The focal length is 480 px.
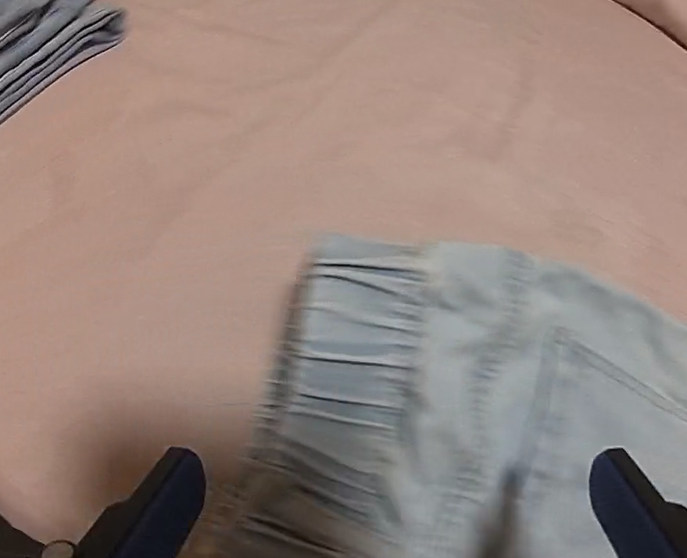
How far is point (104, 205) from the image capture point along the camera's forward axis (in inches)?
7.86

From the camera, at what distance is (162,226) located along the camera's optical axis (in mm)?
197

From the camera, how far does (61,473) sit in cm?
13.8

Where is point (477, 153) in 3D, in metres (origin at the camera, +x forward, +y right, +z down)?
(0.254, 0.073, -0.071)

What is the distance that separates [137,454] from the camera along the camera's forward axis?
0.485 feet

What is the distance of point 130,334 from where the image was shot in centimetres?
17.0

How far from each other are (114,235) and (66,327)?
0.150ft

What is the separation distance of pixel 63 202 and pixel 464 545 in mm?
217

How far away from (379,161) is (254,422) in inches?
5.59

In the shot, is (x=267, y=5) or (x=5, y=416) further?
(x=267, y=5)

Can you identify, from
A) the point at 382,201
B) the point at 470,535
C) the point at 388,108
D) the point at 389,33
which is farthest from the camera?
the point at 389,33

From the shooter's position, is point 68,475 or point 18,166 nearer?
point 68,475

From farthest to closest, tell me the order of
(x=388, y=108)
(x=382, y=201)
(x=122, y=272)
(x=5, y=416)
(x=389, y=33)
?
1. (x=389, y=33)
2. (x=388, y=108)
3. (x=382, y=201)
4. (x=122, y=272)
5. (x=5, y=416)

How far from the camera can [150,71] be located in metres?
0.26

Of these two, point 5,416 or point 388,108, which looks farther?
point 388,108

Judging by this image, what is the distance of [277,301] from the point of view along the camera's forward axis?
187 millimetres

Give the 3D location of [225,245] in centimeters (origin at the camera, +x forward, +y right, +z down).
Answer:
(19.7, -4.9, -1.5)

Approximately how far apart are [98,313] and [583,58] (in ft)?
1.40

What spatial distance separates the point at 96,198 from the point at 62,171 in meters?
0.03

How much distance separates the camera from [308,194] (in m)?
0.22

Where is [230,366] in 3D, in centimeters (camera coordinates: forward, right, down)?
(16.9, -4.1, 3.1)

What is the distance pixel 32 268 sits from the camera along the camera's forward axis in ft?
0.58

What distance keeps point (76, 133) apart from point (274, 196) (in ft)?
0.40
